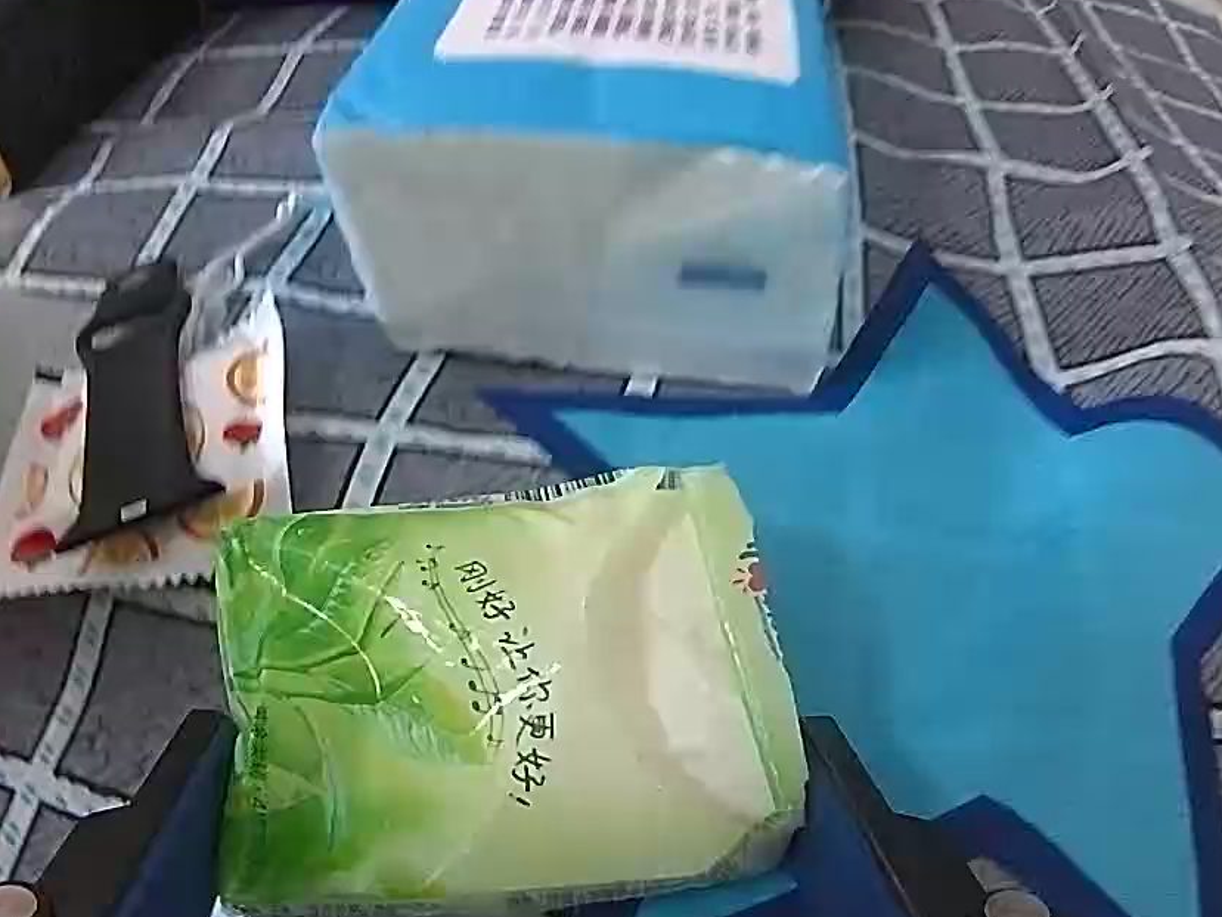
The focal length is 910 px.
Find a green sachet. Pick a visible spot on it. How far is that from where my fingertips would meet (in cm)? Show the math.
Where the fingertips would meet: at (518, 742), depth ≈ 12.9 cm
Green sachet: at (496, 702), depth ≈ 11.0 cm
Ahead = object depth - fingertip depth = 11.0 - 12.9 = -1.9 cm
Right of the fingertips ≈ -0.3 cm
Down from the fingertips ≈ -1.1 cm
Straight-line distance = √(ahead² + right² + down²) = √((-1.9)² + (-0.3)² + (-1.1)²) = 2.2 cm
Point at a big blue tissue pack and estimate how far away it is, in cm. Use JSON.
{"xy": [586, 155], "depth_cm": 13.6}
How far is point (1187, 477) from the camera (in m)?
0.14
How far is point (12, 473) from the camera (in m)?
0.17
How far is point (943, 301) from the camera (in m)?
0.18
